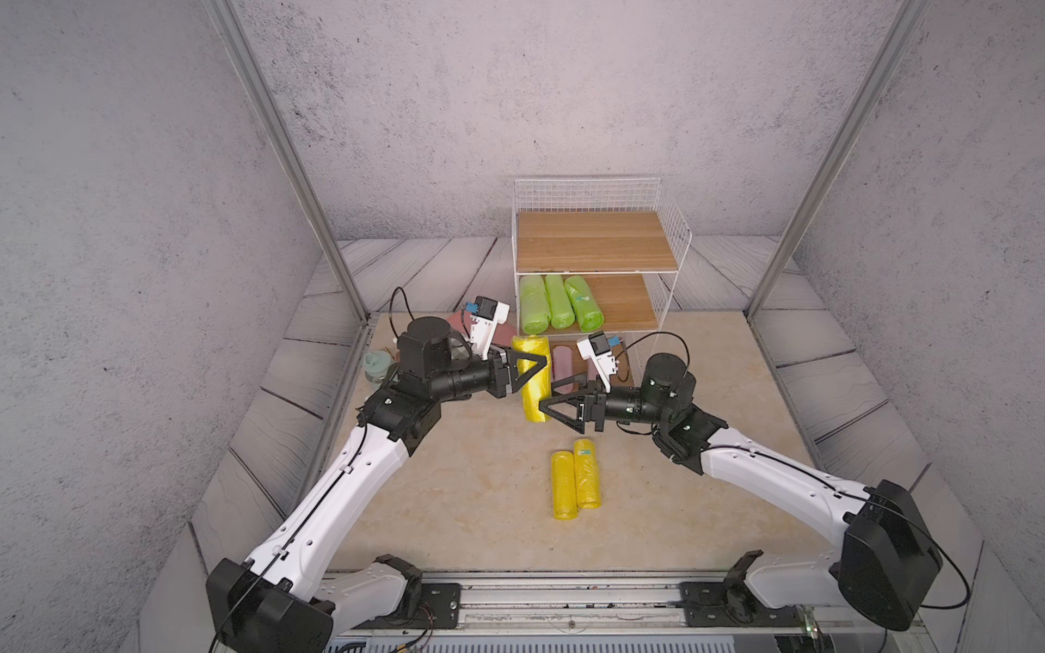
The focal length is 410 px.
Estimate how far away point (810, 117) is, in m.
0.863
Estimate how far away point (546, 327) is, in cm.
84.8
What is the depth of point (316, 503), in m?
0.436
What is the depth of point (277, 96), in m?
0.828
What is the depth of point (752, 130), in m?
0.883
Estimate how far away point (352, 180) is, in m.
0.961
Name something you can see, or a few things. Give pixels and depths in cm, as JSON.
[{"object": "bright green bag roll", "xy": [590, 318], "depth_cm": 83.9}, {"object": "green bag roll", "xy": [562, 316], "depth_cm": 84.0}, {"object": "yellow bag roll", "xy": [564, 484], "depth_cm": 85.6}, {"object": "aluminium base rail", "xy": [620, 606], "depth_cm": 75.8}]
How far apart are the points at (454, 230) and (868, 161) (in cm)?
92.3
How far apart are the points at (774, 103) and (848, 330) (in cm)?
50.5
